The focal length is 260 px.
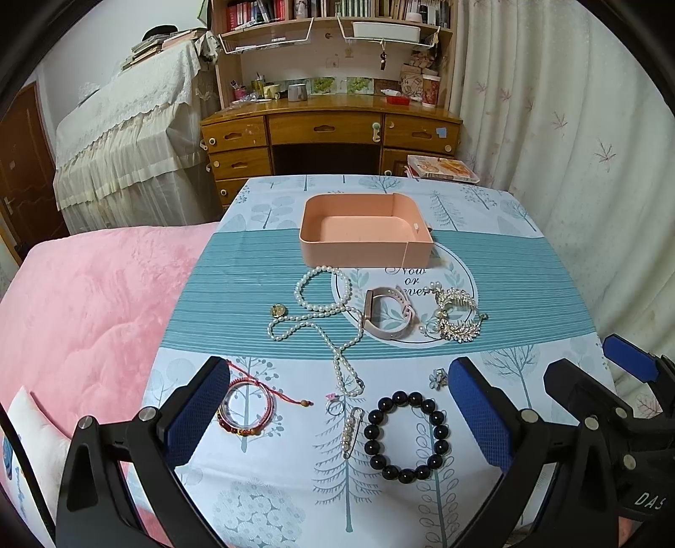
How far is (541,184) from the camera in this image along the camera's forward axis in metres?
0.497

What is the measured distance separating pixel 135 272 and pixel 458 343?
0.738 metres

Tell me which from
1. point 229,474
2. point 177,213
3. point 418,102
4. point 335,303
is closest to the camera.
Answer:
point 229,474

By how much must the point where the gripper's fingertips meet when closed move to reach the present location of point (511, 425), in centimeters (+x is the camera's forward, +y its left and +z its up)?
(-7.2, -5.5, -0.9)

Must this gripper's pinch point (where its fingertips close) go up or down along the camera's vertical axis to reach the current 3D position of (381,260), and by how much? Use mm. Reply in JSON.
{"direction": "up", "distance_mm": 69}

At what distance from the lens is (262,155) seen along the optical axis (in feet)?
3.471

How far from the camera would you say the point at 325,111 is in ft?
2.931

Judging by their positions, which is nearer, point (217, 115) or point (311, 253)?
point (311, 253)

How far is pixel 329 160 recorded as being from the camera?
1.311 m

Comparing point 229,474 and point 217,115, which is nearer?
point 229,474

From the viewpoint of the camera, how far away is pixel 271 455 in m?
0.203

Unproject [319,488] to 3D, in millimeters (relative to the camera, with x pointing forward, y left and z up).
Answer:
(182, 14, -183)

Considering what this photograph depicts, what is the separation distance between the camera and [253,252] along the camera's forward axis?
38.7 centimetres

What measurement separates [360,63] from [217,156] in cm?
96.0

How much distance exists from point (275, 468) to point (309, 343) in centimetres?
14.2

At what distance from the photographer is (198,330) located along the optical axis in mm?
295

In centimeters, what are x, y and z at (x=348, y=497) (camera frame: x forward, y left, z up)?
(17.5, -1.2, -19.0)

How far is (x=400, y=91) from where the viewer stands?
115.2 cm

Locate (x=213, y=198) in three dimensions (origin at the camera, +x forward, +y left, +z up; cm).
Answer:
(130.8, 69.8, 50.2)

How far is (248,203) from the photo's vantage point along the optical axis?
19.06 inches

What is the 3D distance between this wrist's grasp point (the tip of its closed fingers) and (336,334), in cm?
16.2

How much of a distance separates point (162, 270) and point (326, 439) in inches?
22.26

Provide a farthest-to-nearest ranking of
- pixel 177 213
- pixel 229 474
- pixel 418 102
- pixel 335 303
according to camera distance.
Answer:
1. pixel 177 213
2. pixel 418 102
3. pixel 335 303
4. pixel 229 474

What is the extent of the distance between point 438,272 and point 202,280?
1.135 ft

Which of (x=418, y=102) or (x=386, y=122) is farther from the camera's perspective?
(x=418, y=102)

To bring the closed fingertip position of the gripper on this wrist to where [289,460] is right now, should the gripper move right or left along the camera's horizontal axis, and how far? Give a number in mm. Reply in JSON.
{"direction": "left", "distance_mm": 43}

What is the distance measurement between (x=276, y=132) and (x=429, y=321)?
1.053m
